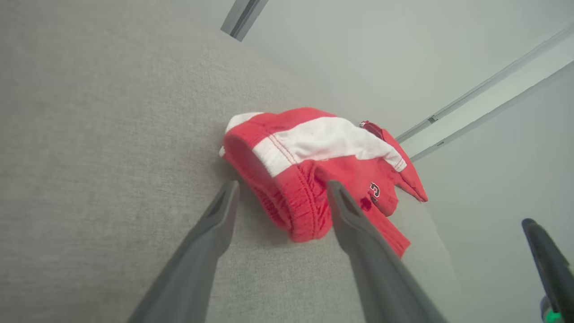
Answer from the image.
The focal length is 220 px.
is the camera less than 6 cm away from the grey table near 89,134
Yes or no? Answer: No
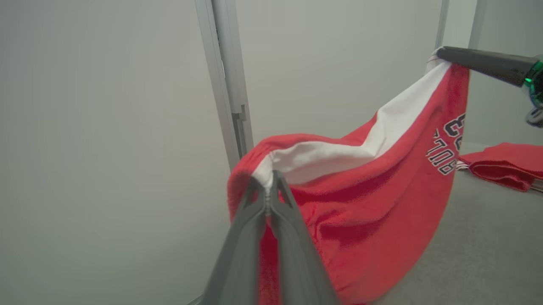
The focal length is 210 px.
is the camera less than 18 cm away from the grey table near 488,237
Yes or no? Answer: No
